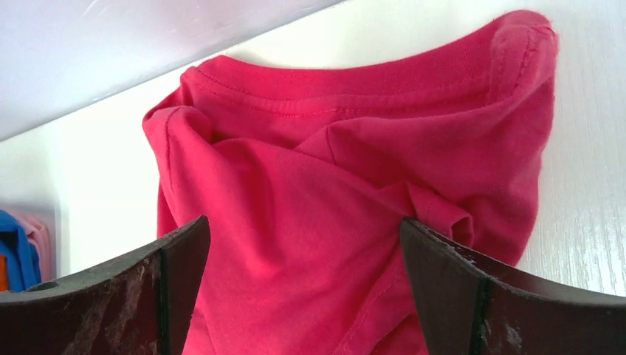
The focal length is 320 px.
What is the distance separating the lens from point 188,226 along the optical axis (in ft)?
0.41

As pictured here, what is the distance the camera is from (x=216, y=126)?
196 mm

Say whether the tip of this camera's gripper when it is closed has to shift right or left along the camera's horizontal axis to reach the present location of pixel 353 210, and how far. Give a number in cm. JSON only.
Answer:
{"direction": "right", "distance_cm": 2.3}

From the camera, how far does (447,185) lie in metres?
0.13

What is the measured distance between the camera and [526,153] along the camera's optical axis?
0.12 m

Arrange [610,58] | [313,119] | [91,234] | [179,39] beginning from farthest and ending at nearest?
[91,234] > [179,39] > [313,119] > [610,58]

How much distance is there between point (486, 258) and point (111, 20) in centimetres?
21.9

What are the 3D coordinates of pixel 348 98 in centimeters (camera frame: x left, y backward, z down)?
(-1.8, -16.1, -4.1)

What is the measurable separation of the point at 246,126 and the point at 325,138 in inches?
2.34

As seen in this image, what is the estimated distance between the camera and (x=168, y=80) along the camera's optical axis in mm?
237

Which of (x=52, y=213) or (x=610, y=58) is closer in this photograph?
(x=610, y=58)

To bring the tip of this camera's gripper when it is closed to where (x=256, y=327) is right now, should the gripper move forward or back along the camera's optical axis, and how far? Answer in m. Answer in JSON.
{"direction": "forward", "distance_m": 0.021}

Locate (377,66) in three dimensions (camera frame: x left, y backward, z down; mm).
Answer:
(-31, -155, -55)

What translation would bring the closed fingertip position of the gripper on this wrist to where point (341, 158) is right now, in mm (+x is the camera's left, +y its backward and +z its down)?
(-17, -3, -30)

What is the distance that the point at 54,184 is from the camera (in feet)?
1.09

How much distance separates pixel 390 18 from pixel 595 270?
134 millimetres

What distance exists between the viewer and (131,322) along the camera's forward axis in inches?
3.21

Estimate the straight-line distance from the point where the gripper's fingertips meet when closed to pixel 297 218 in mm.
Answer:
13

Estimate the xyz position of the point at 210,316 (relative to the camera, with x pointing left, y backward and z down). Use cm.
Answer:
(5.8, -18.0, 7.8)

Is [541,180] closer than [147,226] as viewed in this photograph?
Yes

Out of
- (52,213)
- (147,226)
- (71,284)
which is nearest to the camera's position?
(71,284)

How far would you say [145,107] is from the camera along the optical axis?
25.2cm

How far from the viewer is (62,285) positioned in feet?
0.24

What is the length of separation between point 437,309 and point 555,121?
8.5cm

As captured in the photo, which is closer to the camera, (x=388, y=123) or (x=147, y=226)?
(x=388, y=123)

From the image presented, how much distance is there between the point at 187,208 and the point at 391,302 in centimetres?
11.9
